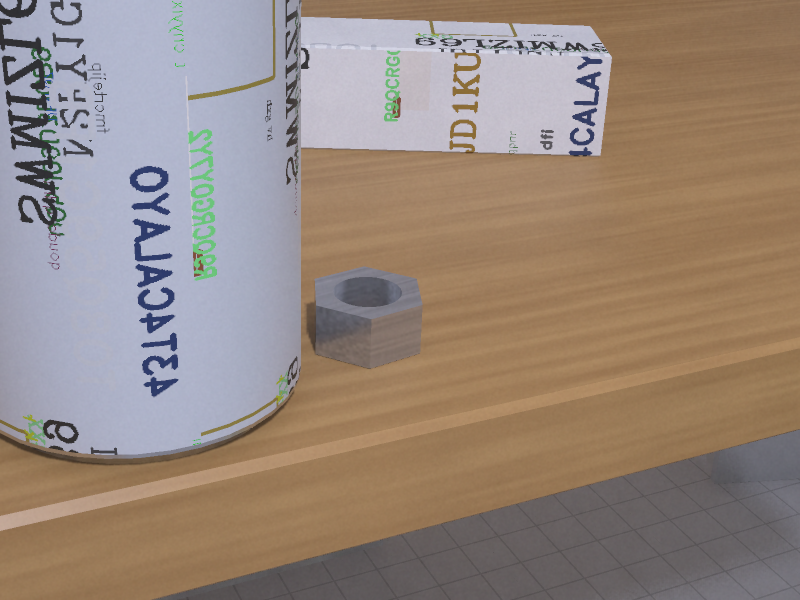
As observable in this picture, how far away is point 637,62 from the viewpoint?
1.811ft

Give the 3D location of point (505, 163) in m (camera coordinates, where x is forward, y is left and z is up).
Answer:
(0.422, -0.037, 0.048)

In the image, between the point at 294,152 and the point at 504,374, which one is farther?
the point at 504,374

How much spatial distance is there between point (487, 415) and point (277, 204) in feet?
0.234

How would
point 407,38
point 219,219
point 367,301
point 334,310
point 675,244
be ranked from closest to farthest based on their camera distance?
point 219,219, point 334,310, point 367,301, point 675,244, point 407,38

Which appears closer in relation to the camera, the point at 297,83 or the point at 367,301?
the point at 297,83

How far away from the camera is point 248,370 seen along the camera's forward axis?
24.8 centimetres

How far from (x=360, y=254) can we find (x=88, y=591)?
5.35 inches

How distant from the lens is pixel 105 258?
223 mm

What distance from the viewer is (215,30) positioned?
8.37 inches

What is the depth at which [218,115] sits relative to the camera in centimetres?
22.0

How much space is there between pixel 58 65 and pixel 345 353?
108mm

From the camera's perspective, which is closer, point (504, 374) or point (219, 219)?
point (219, 219)

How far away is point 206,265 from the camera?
231 millimetres

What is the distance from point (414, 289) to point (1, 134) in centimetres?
11.4

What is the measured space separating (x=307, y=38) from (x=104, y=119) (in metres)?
0.217

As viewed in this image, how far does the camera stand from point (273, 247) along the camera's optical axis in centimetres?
24.3

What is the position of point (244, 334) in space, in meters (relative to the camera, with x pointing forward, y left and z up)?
(0.244, 0.032, -0.007)

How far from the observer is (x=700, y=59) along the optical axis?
1.841 ft

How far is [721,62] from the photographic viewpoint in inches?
21.95

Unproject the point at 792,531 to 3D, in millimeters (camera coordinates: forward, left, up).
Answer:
(1598, -523, -309)

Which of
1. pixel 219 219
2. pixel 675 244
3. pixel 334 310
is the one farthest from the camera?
pixel 675 244

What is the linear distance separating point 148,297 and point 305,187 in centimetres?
17.0
